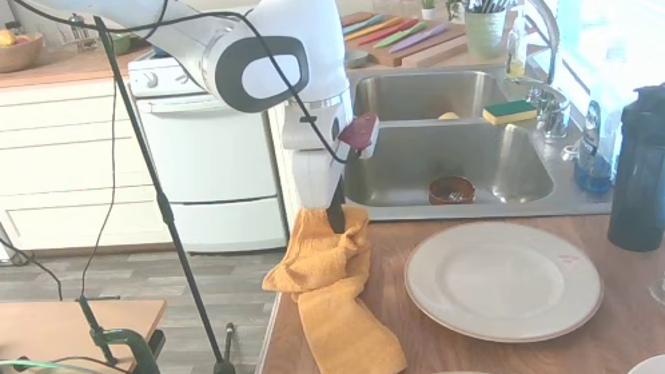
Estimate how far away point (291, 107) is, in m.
0.67
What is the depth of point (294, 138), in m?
0.63
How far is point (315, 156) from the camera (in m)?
0.64
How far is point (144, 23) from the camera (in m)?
0.61
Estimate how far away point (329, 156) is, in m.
0.64
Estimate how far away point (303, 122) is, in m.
0.64
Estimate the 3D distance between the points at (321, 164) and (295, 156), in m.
0.03
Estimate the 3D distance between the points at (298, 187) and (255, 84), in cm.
13.9
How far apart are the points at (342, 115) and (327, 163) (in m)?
0.07
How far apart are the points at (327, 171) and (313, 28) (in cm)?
16.6
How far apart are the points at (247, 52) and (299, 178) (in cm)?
16.2
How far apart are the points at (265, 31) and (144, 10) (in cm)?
14.7
